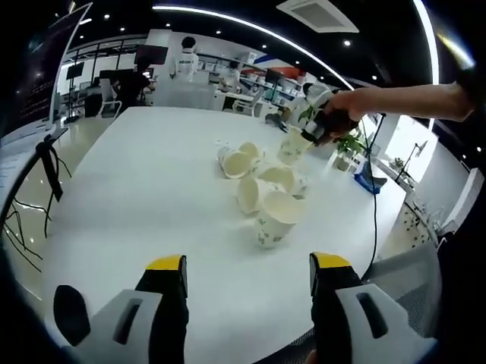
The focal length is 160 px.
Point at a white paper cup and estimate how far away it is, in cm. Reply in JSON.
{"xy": [235, 162], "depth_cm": 39.2}
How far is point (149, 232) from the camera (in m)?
0.222
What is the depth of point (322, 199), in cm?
46.3
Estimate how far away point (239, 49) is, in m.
3.985
